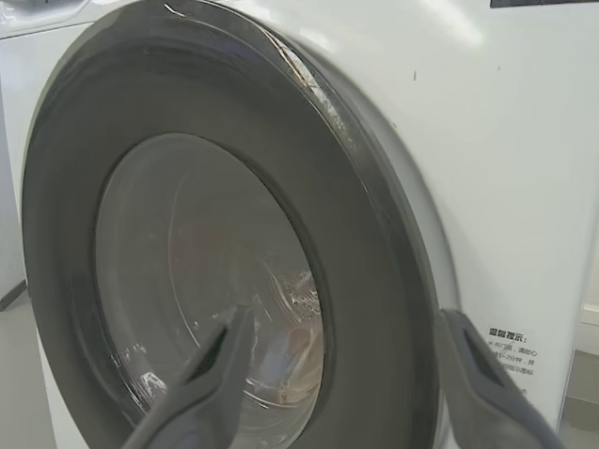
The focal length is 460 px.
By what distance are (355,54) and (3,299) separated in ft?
5.61

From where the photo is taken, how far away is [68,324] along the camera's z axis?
0.48 meters

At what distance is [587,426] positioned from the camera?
952 millimetres

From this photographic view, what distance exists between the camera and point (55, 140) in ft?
1.36

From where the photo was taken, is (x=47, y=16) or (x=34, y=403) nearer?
(x=47, y=16)

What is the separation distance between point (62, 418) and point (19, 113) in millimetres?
341

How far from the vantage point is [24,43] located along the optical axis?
18.23 inches

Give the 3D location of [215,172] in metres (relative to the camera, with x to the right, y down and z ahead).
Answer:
(-0.062, -0.039, 0.353)

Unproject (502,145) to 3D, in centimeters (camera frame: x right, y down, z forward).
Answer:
(10.7, -4.2, 24.2)

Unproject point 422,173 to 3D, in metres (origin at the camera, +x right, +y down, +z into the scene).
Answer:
(0.071, -0.030, 0.267)

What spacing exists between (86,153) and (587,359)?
115.1cm

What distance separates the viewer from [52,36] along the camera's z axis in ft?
1.43

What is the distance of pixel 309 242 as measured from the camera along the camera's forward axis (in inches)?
10.83

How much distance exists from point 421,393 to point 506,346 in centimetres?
5.6

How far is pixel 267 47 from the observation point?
0.27 m

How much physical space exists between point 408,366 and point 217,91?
200 mm

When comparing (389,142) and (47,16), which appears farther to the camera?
(47,16)

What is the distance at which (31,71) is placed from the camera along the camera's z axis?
0.46m

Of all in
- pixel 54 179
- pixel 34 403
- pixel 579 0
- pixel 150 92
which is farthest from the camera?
pixel 34 403

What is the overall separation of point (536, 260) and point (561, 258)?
0.040ft

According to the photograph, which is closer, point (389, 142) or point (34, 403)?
point (389, 142)

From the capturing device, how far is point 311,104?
0.828 feet

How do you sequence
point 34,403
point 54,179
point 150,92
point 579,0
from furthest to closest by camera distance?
1. point 34,403
2. point 54,179
3. point 150,92
4. point 579,0
